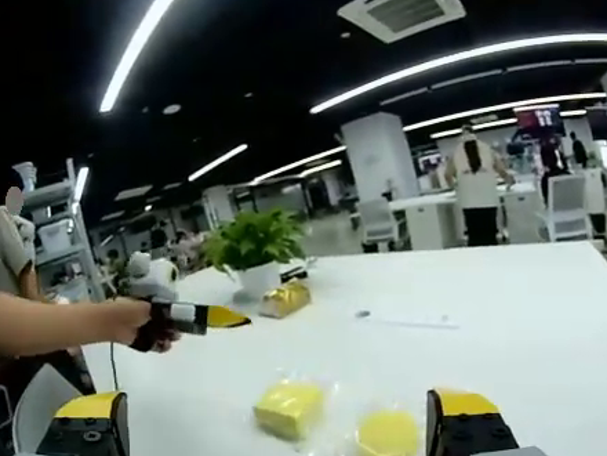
Q: I'm curious how wide the plant at (260, 238) is. Give it in m. Return JSON.
A: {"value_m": 0.183}
Q: From end to end, how long is the plant at (260, 238)? Give it in m. Return JSON.
A: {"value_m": 0.349}
Q: Which is the far one, the plant at (260, 238) or the yellow block at (290, 406)? Return JSON.
A: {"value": "plant"}
Q: If you stretched a string from the yellow block at (290, 406) straight to the plant at (260, 238), how long would it be? Give it in m. Return JSON.
A: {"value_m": 0.656}
